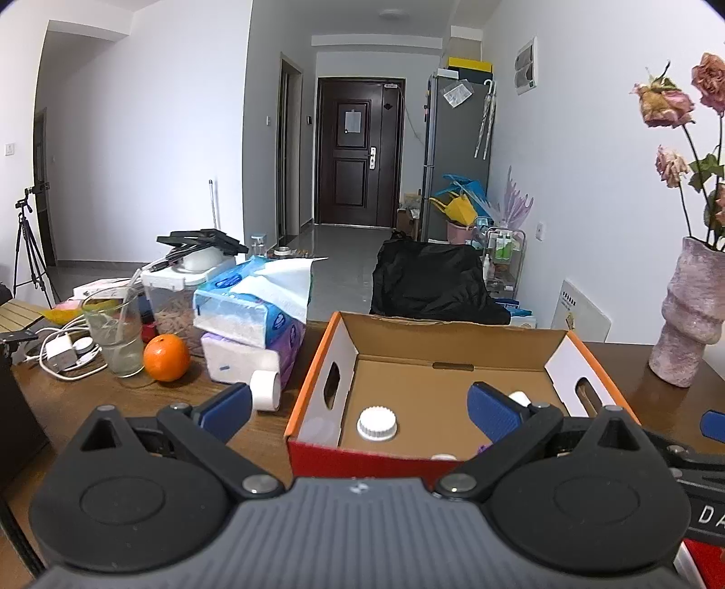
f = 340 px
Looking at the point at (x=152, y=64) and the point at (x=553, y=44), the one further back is the point at (x=152, y=64).
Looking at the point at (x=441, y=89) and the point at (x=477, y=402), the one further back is the point at (x=441, y=89).
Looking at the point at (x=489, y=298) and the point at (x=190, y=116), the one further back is the point at (x=190, y=116).
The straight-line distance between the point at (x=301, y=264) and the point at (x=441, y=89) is two hundred seventy-five centimetres.
